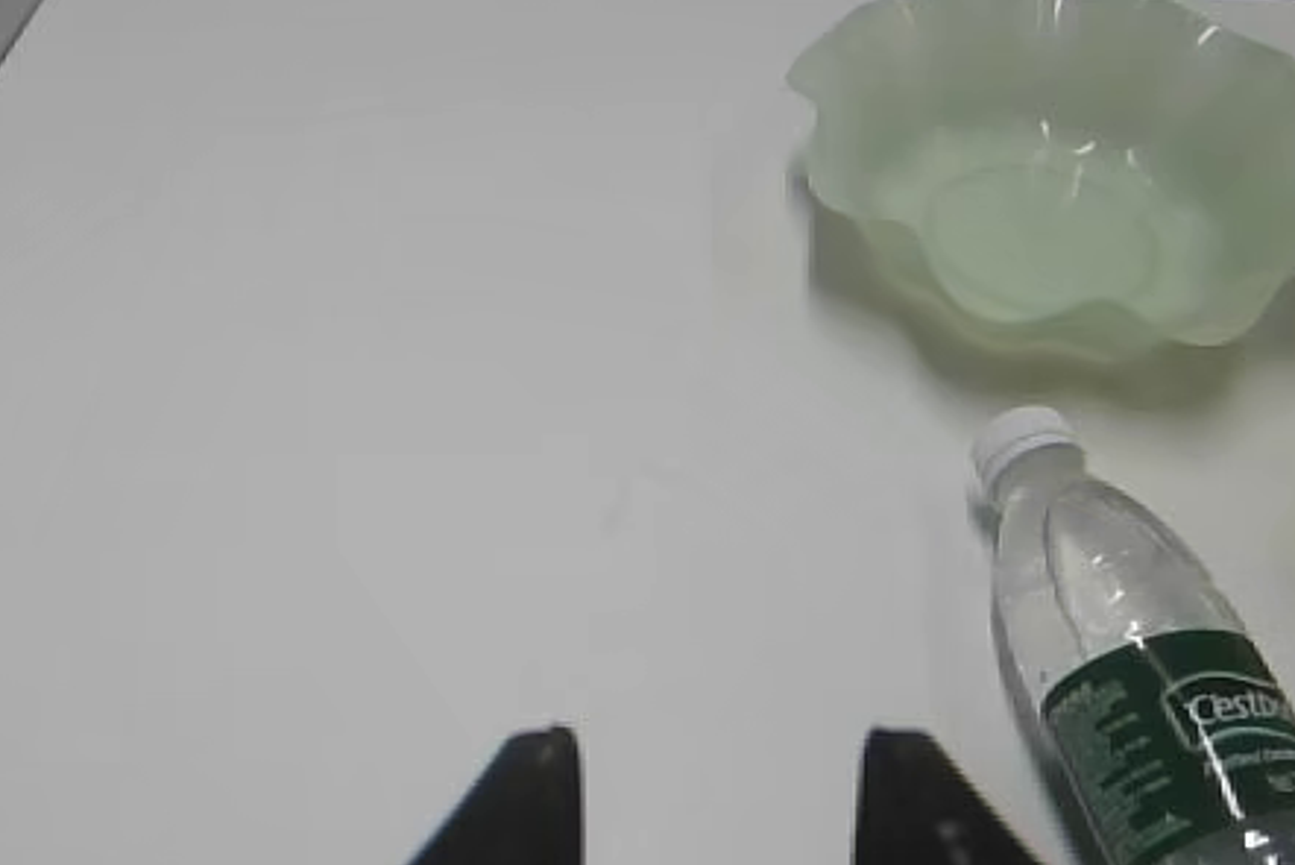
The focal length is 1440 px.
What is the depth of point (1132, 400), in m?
0.51
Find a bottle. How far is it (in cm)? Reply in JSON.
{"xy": [1240, 851], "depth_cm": 34.3}
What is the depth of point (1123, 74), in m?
0.59
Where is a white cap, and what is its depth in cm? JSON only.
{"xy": [1018, 429], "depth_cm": 44.7}
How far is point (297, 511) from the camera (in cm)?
45.2
